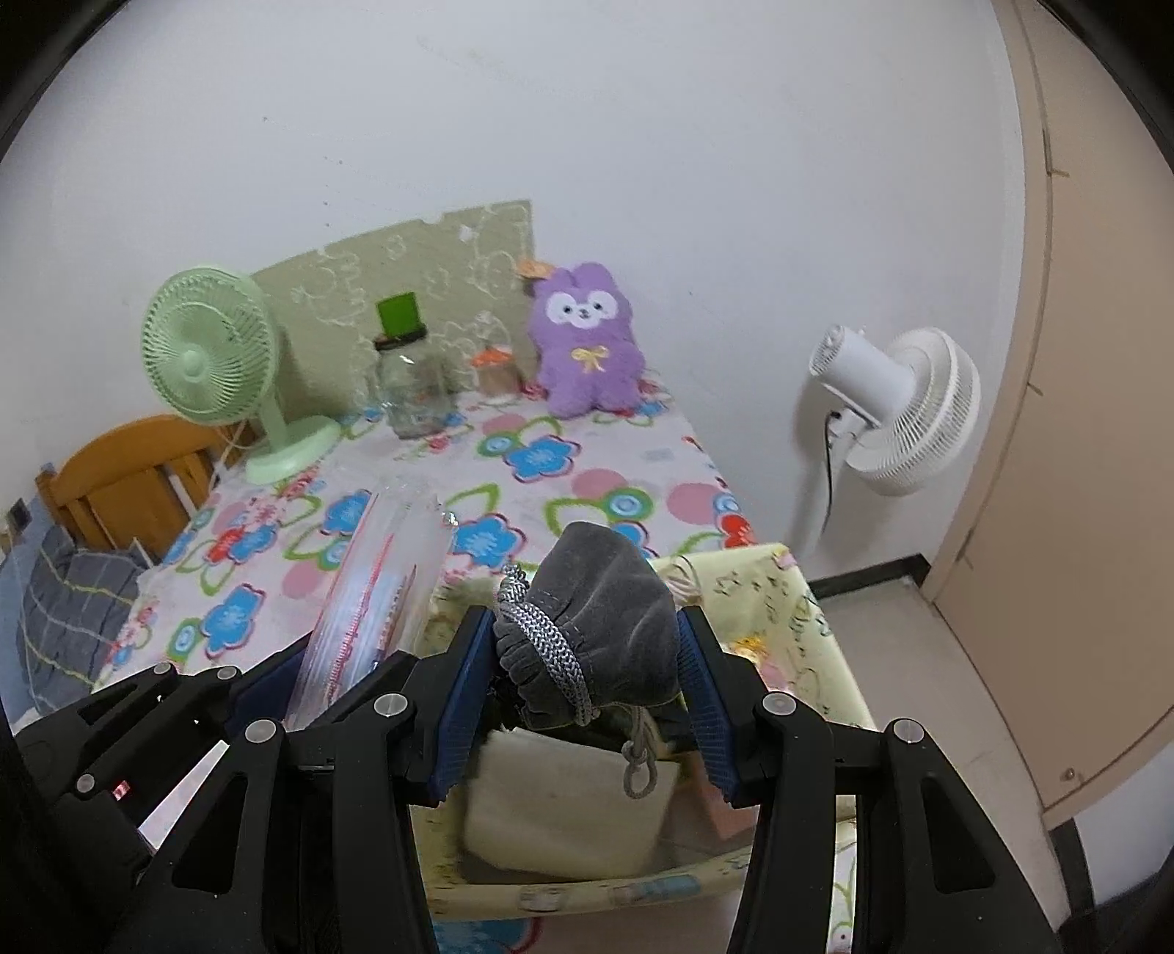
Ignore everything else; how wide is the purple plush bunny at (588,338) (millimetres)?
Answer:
Approx. 126 mm
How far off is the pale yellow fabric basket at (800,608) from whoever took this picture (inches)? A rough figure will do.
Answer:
Approx. 7 in
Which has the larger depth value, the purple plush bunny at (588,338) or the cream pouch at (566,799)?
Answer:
The purple plush bunny
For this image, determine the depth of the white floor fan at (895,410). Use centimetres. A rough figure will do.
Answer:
Approx. 54 cm
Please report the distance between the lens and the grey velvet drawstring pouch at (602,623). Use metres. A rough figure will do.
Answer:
Approx. 0.11 m
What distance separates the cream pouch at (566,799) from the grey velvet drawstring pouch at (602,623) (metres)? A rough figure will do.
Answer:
Approx. 0.11 m
